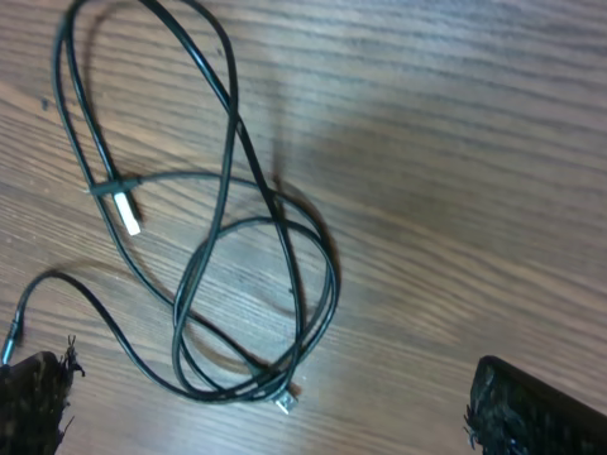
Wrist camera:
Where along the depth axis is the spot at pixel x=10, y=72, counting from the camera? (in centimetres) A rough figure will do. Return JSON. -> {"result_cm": 25}
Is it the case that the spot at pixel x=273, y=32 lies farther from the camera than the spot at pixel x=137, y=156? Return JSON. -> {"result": false}
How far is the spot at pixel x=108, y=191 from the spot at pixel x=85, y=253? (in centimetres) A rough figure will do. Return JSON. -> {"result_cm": 6}
